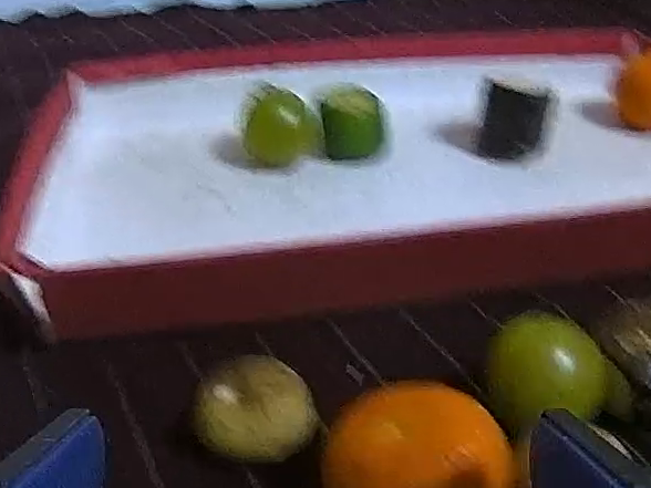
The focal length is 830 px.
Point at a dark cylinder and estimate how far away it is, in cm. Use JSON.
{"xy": [513, 120], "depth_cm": 35.9}
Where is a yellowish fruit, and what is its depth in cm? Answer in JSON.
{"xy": [252, 407], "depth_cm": 20.8}
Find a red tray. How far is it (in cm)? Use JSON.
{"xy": [394, 258], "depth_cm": 26.0}
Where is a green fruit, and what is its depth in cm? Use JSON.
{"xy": [546, 369], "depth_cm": 20.9}
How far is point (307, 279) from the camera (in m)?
0.258
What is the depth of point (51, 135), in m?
0.340
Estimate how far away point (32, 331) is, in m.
0.266
